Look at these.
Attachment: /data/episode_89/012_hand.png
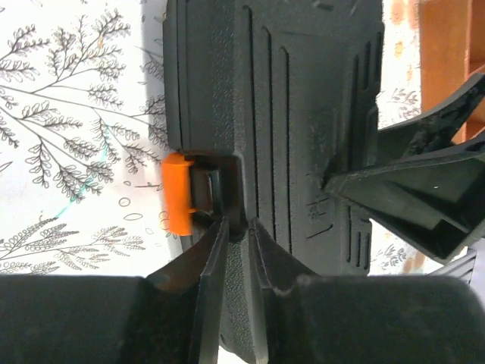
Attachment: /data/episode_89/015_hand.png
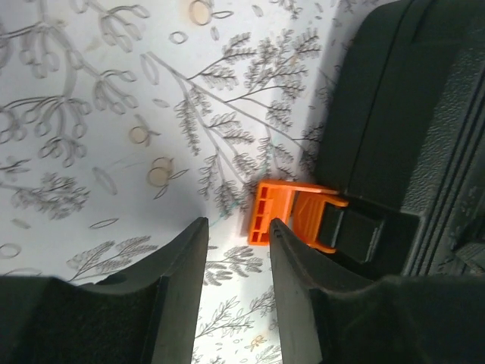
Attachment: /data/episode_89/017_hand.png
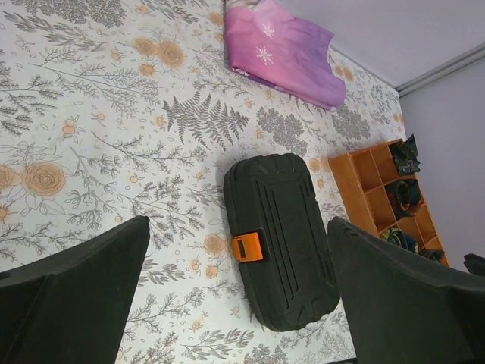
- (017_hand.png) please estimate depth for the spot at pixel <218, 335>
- Approximately 38.9 cm.
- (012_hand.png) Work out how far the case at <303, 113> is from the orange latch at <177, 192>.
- That's roughly 8.5 cm.
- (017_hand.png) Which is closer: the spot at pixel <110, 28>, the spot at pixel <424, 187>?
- Going with the spot at pixel <110, 28>.
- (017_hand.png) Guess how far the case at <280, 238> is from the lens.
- About 40.5 cm from the camera.
